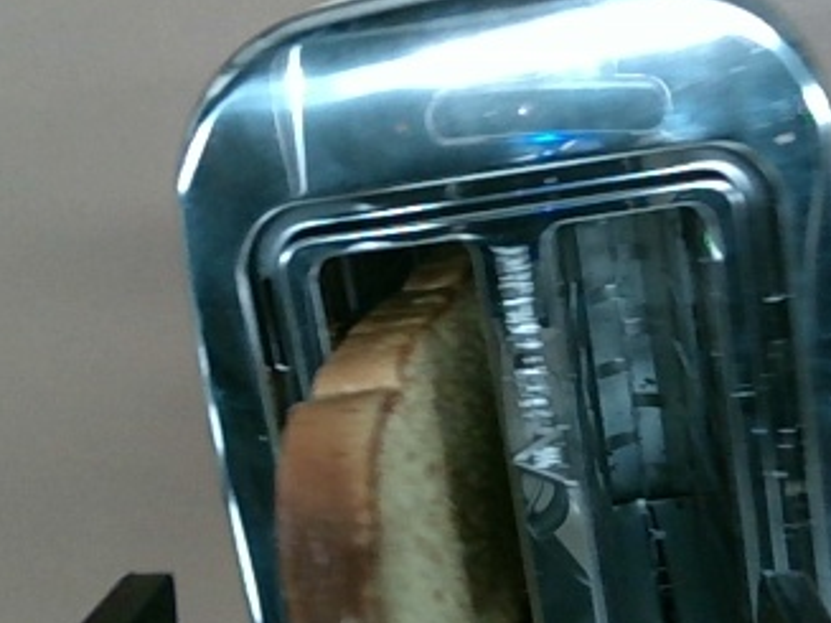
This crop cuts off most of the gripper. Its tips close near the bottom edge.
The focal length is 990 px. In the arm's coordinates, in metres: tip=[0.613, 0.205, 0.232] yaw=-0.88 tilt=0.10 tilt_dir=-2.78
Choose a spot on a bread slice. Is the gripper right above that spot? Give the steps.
Bread slice: at (402, 578)
Going straight down, the gripper lands at: (496, 442)
Error right in the picture ≈ -0.018 m
Error up in the picture ≈ -0.019 m
Picture right, in the arm's axes = (cos(yaw), sin(yaw)) = (cos(-0.88), sin(-0.88)) = (0.637, -0.771)
Picture up, in the arm's axes = (-sin(yaw), cos(yaw)) = (0.771, 0.637)
Move = error right × picture right + error up × picture up = -0.018 × (0.637, -0.771) + (-0.019) × (0.771, 0.637) = (-0.026, 0.002) m
Target = tip + move = (0.613, 0.205) + (-0.026, 0.002) = (0.587, 0.207) m
Distance to move = √((-0.026)² + 0.002²) = 0.026 m
Lined up (within 0.02 m)? 0.026 ≥ 0.02, so no
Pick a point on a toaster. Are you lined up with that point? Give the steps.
Toaster: at (606, 128)
Going straight down, the gripper lands at: (496, 442)
Error right in the picture ≈ 0.025 m
Error up in the picture ≈ 0.073 m
Picture right, in the arm's axes = (cos(yaw), sin(yaw)) = (cos(-0.88), sin(-0.88)) = (0.637, -0.771)
Picture up, in the arm's axes = (-sin(yaw), cos(yaw)) = (0.771, 0.637)
Move = error right × picture right + error up × picture up = 0.025 × (0.637, -0.771) + 0.073 × (0.771, 0.637) = (0.072, 0.027) m
Target = tip + move = (0.613, 0.205) + (0.072, 0.027) = (0.685, 0.232) m
Distance to move = √(0.072² + 0.027²) = 0.077 m
Lined up (within 0.02 m)? 0.077 ≥ 0.02, so no
